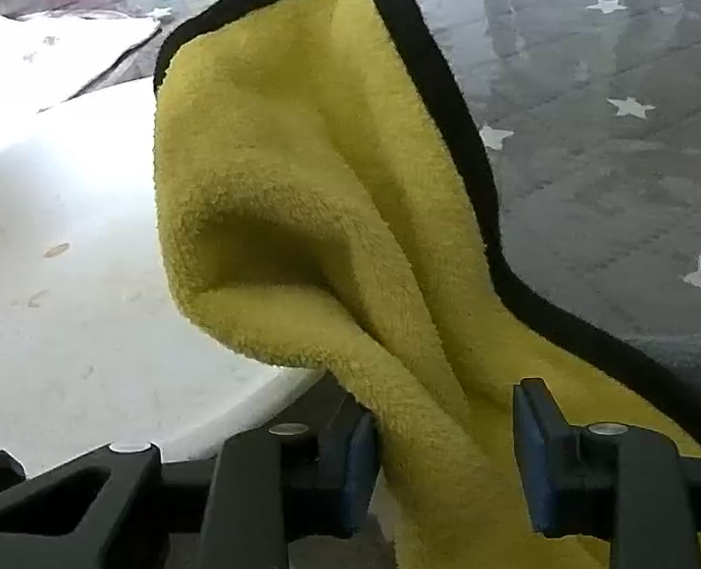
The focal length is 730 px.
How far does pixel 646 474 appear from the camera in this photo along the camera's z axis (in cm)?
7.8

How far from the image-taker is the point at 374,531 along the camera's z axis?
20.5 cm

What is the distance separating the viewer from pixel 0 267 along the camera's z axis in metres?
0.320

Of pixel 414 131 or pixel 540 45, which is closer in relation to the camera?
pixel 414 131

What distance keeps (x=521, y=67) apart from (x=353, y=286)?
0.965 feet

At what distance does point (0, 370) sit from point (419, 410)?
215 mm

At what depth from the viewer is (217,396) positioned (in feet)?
0.816

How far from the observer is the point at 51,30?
1.829ft

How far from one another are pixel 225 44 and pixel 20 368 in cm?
17.7

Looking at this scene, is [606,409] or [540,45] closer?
[606,409]

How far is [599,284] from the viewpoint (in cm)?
26.3

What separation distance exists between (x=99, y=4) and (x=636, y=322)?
54.4cm

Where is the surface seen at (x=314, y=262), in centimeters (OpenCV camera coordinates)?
(-0.8, -0.4, 15.2)

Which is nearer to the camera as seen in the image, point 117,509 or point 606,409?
point 117,509

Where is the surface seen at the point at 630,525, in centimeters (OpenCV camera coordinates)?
(2.8, 2.5, 6.8)

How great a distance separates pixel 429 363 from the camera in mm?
141

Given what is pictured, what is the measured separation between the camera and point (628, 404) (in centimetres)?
15.1
